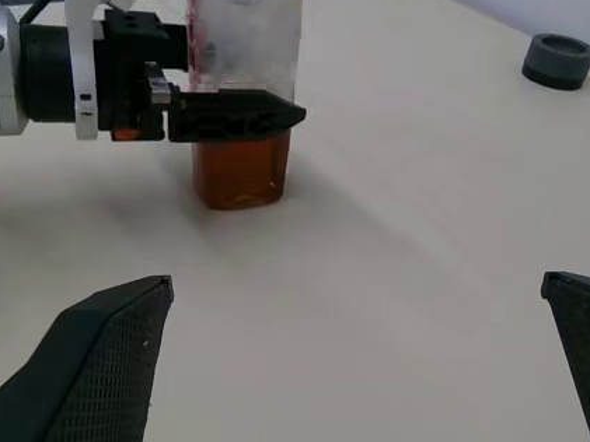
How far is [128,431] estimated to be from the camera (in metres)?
0.078

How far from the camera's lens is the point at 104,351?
72 mm

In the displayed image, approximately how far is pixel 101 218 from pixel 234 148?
9.5 centimetres

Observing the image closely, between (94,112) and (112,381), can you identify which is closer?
(112,381)

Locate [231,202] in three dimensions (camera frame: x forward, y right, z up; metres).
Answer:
(0.361, -0.041, 0.012)

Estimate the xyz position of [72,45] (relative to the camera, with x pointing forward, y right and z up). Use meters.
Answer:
(0.277, -0.111, 0.087)

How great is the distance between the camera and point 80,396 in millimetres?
64

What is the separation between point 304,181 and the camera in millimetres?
400

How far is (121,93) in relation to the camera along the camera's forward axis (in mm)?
303

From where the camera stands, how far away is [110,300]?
0.084 meters

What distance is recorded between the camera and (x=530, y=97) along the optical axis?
1.845 feet

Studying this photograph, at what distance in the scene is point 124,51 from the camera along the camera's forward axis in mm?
296

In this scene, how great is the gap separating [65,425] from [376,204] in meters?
0.336

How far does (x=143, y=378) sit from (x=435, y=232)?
0.301 metres

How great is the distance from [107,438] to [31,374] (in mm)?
13

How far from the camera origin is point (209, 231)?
1.140ft

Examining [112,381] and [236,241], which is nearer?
[112,381]

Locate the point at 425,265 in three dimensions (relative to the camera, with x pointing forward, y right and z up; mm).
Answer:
(337, 80, -27)

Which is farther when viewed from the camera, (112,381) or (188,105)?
(188,105)

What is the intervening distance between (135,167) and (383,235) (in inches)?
7.13
